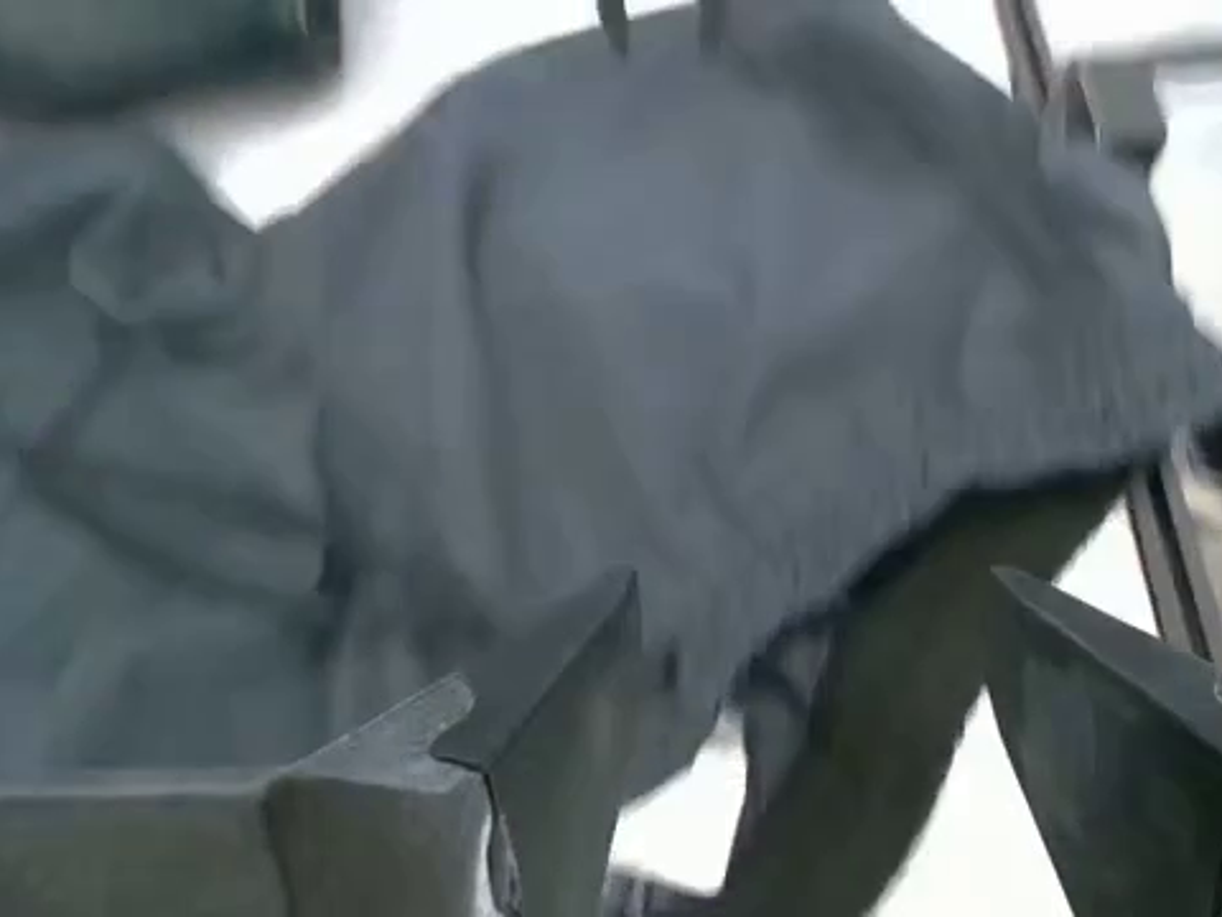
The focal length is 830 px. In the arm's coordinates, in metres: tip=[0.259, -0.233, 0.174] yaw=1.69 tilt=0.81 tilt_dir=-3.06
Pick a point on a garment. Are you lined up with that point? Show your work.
Garment: pixel (8, 54)
Where the gripper would land if it went straight down: (746, 762)
Error right in the image ≈ -0.306 m
Error up in the image ≈ 0.270 m
Image right, in the arm's axes = (cos(yaw), sin(yaw)) = (cos(1.69), sin(1.69)) = (-0.119, 0.993)
Image up, in the arm's axes = (-sin(yaw), cos(yaw)) = (-0.993, -0.119)
Move = error right * image right + error up * image up = -0.306 * (-0.119, 0.993) + 0.270 * (-0.993, -0.119) = (-0.232, -0.336) m
Target = tip + move = (0.259, -0.233) + (-0.232, -0.336) = (0.027, -0.569) m
Distance to move = sqrt((-0.232)^2 + (-0.336)^2) = 0.408 m
Lined up (within 0.02 m)? 0.408 >= 0.02, so no
